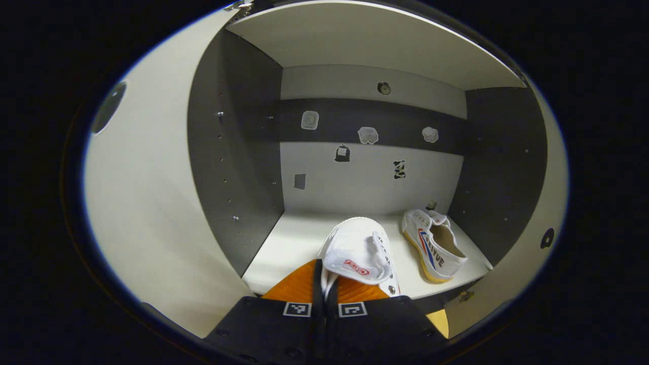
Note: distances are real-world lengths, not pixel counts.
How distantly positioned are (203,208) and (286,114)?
30.0 centimetres

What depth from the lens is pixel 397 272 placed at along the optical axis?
23.0 cm

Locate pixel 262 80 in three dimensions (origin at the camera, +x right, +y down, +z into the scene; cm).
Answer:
(-11.0, -20.9, 21.9)

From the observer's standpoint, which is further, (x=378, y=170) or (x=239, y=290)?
(x=378, y=170)

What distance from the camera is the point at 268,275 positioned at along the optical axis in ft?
0.74

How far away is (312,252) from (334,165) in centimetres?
23.0

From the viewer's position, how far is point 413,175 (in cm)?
38.3

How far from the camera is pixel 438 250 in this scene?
200 mm

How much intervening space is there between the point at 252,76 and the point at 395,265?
1.465 ft

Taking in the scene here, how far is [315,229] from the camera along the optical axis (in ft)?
1.22

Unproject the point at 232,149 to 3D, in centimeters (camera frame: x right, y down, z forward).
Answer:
(-12.1, -5.1, 18.6)

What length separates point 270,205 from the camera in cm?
34.5

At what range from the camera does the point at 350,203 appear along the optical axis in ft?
1.42

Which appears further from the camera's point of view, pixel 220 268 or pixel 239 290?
pixel 239 290

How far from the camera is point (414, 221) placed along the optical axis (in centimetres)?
31.0

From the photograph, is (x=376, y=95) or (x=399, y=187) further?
(x=399, y=187)

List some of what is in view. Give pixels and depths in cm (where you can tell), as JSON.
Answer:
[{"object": "cabinet shelf", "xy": [294, 243], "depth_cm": 31.8}, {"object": "white canvas shoe", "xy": [357, 251]}]

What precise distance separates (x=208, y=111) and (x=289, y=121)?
0.800 feet
